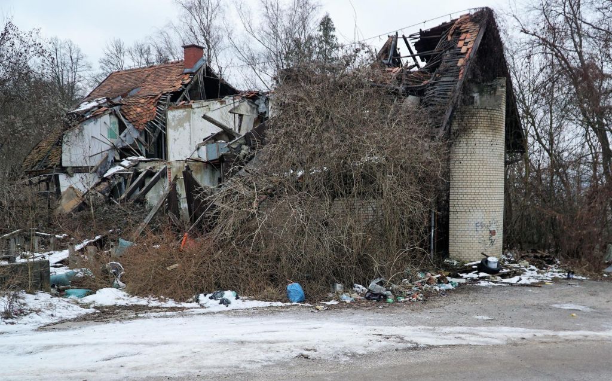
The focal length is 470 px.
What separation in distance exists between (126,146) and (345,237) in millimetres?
13434

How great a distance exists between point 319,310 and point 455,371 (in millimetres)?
3593

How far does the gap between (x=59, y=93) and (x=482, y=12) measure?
23263mm

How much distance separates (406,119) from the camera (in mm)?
11547

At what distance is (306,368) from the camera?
5438 millimetres

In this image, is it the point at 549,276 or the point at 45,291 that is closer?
the point at 45,291

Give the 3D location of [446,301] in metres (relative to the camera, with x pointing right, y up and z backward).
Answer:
(2.87, -2.27, -9.57)

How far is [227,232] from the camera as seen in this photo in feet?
32.7

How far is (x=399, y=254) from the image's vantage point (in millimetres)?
10695

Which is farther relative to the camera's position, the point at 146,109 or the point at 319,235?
the point at 146,109

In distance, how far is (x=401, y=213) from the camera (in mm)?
10836

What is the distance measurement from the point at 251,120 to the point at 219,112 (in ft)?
4.21

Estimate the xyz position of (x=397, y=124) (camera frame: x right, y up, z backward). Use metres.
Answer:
(2.23, 1.60, -11.43)

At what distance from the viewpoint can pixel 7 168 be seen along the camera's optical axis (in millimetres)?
17375

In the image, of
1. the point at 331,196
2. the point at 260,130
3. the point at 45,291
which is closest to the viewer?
the point at 45,291

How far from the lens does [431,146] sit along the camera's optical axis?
11336mm

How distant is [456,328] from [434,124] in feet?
20.8

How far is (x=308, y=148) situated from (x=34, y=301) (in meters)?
6.18

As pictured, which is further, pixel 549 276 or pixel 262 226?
pixel 549 276

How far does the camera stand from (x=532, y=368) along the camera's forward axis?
5586 millimetres

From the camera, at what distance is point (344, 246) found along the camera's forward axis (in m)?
10.0

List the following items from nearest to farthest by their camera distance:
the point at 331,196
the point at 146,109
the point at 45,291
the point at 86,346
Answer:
the point at 86,346 → the point at 45,291 → the point at 331,196 → the point at 146,109

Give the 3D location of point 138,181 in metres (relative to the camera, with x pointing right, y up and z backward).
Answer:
(-5.95, 0.32, -16.67)
